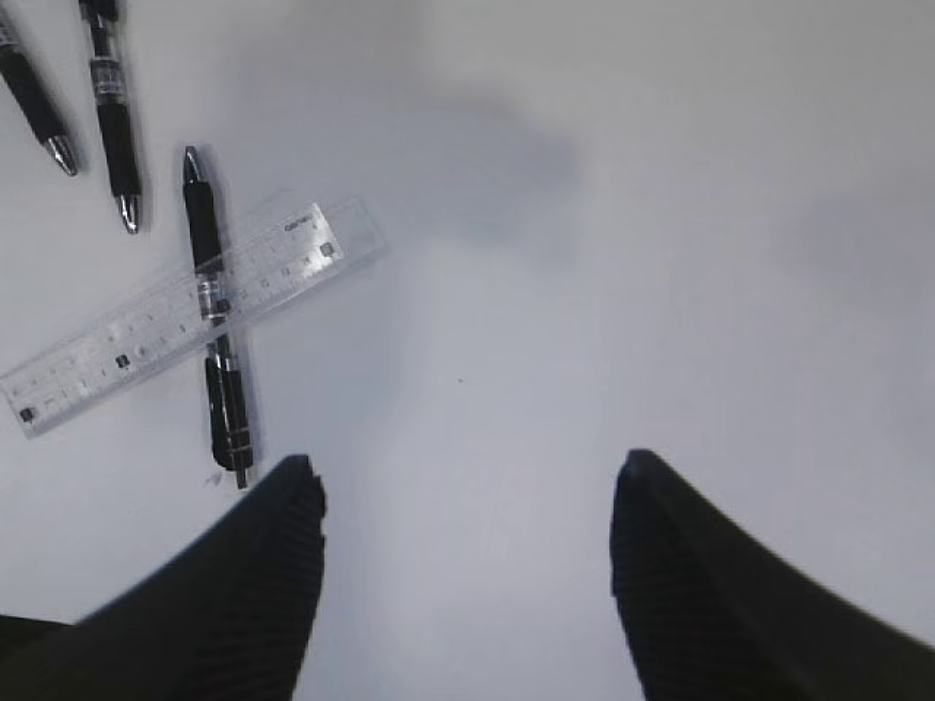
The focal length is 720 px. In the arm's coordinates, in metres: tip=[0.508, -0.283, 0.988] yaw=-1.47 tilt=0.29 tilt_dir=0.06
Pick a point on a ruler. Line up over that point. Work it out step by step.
Ruler: at (177, 313)
Where the gripper would land: (449, 320)
Gap right in the image ~ -0.115 m
Gap up in the image ~ 0.005 m
Image right, in the arm's axes = (cos(yaw), sin(yaw)) = (cos(-1.47), sin(-1.47)) = (0.101, -0.995)
Image up, in the arm's axes = (-sin(yaw), cos(yaw)) = (0.995, 0.101)
Move = gap right * image right + gap up * image up = -0.115 * (0.101, -0.995) + 0.005 * (0.995, 0.101) = (-0.007, 0.115) m
Goal = tip + move = (0.508, -0.283) + (-0.007, 0.115) = (0.501, -0.168) m
Distance to move = sqrt((-0.007)**2 + 0.115**2) = 0.115 m
Already lined up (within 0.02 m)? 0.115 >= 0.02, so no
